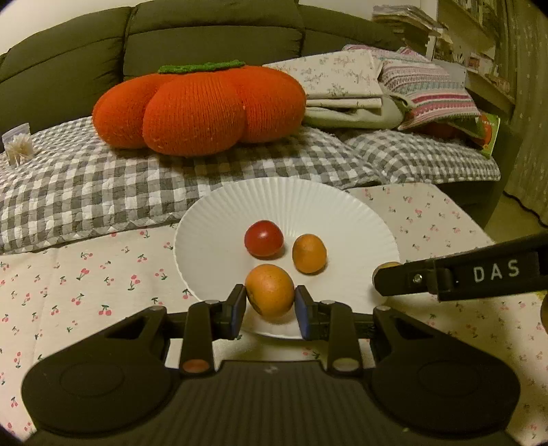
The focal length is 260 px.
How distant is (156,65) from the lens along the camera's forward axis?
1.952ft

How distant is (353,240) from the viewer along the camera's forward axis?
10.24 inches

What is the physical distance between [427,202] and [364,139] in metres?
0.22

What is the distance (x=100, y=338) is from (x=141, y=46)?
2.821 ft

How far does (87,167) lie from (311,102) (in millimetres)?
447

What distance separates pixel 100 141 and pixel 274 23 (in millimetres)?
663

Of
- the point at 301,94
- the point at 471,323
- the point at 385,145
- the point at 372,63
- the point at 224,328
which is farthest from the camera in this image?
the point at 372,63

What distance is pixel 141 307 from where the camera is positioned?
199mm

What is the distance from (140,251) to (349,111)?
0.49 meters

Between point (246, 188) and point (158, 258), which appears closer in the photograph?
point (158, 258)

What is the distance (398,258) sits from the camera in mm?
216

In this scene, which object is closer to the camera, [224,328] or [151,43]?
[224,328]

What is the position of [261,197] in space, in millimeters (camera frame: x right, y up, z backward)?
(-11, 40, -301)

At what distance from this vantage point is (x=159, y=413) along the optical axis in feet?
0.13

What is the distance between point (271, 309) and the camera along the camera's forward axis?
145mm

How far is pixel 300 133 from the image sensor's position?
0.44 m

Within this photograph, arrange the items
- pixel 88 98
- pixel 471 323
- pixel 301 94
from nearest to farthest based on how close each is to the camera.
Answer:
pixel 471 323
pixel 301 94
pixel 88 98

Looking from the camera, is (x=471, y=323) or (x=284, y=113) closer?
(x=471, y=323)

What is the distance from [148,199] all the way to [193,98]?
0.13 m

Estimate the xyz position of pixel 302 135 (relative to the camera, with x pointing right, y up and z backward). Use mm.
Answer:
(57, 170, -430)

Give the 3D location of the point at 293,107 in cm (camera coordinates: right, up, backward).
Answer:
(3.2, 17.2, -32.6)

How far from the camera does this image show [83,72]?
0.51m

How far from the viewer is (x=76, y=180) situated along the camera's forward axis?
0.26 meters
